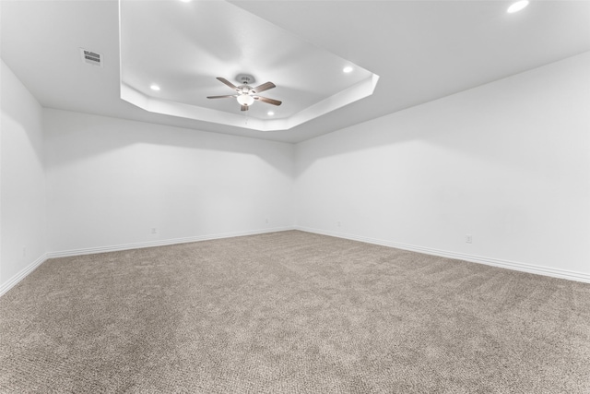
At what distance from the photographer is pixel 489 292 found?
2.24m

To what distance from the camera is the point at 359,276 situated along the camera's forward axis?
2725mm

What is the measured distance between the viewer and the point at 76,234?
12.5ft

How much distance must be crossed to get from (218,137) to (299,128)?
1.95 metres

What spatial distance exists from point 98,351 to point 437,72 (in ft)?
14.0

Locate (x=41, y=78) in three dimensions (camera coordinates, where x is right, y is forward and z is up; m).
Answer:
(-3.14, 2.74, 1.47)

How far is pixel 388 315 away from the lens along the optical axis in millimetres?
1828

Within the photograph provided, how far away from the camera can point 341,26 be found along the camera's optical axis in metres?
2.05

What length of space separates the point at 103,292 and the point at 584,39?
5.59m

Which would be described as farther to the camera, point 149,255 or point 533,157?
point 149,255

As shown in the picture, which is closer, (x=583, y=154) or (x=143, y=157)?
(x=583, y=154)

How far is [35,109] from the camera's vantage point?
3.27m

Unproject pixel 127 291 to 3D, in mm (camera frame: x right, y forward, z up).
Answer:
(-1767, 2334, -993)

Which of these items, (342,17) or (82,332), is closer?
(82,332)

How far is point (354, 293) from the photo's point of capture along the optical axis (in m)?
2.24

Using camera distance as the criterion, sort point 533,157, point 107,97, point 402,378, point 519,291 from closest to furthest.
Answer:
point 402,378 < point 519,291 < point 533,157 < point 107,97

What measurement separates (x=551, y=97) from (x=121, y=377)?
480 centimetres

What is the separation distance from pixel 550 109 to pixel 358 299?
10.7 ft

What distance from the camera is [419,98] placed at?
3.60 m

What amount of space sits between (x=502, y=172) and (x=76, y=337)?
476cm

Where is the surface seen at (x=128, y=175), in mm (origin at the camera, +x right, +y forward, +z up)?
(-3209, 4262, 409)

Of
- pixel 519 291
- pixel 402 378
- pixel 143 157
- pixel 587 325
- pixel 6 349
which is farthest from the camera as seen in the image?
pixel 143 157

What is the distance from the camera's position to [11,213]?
254cm
